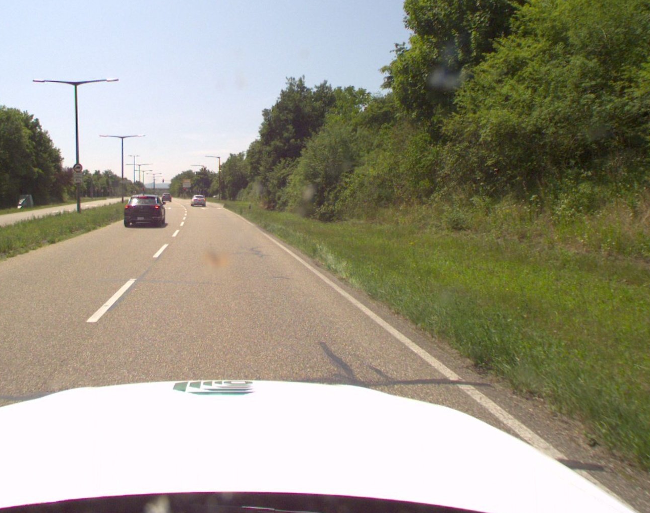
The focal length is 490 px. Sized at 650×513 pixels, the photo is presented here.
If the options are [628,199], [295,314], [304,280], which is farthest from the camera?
[628,199]

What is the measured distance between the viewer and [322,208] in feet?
95.1

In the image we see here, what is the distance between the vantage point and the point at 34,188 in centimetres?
6308

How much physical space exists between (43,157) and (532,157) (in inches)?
2514

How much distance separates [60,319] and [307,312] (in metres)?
3.15

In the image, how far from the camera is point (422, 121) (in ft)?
76.2

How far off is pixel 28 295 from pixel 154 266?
3446 mm

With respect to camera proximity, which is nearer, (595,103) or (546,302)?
(546,302)

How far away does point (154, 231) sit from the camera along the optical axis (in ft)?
65.3

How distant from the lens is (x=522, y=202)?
16153 millimetres

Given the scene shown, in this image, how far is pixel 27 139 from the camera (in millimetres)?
48996

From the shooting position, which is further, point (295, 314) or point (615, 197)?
point (615, 197)

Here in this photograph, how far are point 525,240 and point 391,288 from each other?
801cm

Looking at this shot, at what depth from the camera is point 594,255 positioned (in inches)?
463

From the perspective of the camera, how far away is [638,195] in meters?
12.7

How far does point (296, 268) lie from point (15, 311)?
577 cm

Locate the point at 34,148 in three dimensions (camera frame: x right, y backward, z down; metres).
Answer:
(-41.00, -60.85, -14.65)

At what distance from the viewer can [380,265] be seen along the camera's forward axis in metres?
9.77

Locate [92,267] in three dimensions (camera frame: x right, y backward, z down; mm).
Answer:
(-4960, -9691, 300)

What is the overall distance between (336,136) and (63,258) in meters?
21.7

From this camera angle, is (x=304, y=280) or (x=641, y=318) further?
(x=304, y=280)

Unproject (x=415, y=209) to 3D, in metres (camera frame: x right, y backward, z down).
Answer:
(3.43, -21.44, -1.96)

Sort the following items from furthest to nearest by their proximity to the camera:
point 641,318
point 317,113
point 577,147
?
point 317,113 → point 577,147 → point 641,318
